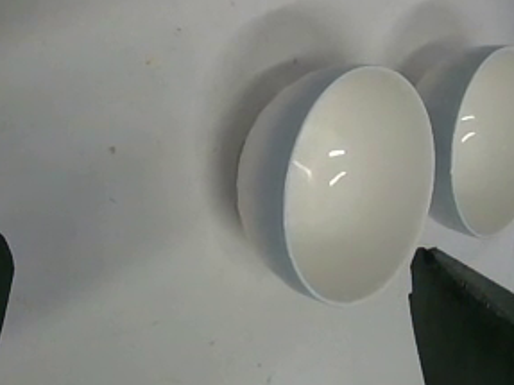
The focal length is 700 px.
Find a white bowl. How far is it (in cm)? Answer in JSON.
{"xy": [335, 167], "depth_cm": 40.3}
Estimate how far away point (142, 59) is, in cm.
31.7
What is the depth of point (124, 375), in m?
0.338
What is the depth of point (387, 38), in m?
0.437
